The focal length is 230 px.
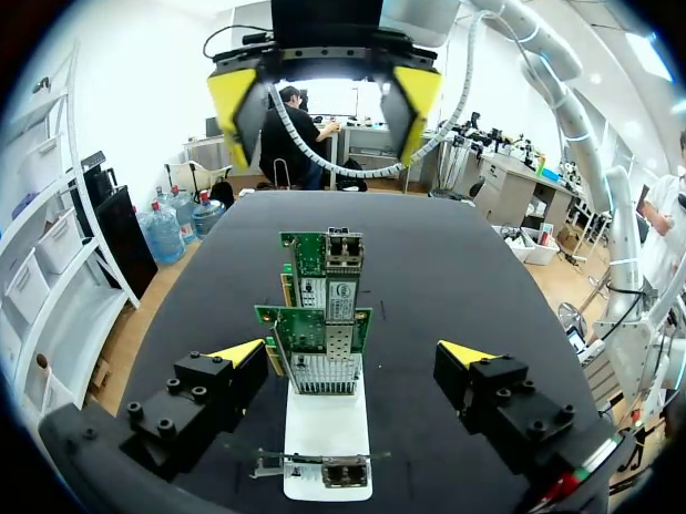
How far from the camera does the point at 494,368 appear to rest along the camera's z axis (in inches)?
2.41

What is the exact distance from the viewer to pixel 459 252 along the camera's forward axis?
433mm

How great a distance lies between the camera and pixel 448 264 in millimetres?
401

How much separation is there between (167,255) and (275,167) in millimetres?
1101

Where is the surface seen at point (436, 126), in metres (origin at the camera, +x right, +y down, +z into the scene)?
(1.136, -1.615, 2.392)

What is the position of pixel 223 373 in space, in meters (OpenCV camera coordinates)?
(-0.042, 0.040, 0.066)

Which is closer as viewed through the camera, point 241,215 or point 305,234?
point 305,234

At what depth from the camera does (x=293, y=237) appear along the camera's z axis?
0.598ft

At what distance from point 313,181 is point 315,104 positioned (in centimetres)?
126.9

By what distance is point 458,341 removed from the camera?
26.9cm

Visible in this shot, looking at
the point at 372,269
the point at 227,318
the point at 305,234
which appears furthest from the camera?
the point at 372,269

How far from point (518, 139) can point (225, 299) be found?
3.371m

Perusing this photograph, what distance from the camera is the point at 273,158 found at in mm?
1696

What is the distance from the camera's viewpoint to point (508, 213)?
1623 millimetres

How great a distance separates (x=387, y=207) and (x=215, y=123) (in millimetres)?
2494

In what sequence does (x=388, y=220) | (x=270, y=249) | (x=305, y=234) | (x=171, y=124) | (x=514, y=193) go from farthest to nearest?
(x=171, y=124)
(x=514, y=193)
(x=388, y=220)
(x=270, y=249)
(x=305, y=234)

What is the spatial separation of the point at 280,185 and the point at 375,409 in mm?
1894

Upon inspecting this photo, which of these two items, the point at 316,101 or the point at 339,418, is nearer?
the point at 339,418

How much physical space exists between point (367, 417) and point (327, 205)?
0.470m

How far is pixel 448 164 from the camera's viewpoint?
2245 mm

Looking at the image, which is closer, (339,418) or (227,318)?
(339,418)

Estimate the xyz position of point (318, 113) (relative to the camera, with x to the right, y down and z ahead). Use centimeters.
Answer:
(-29.9, -169.0, 236.8)

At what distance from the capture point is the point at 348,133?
2409 mm
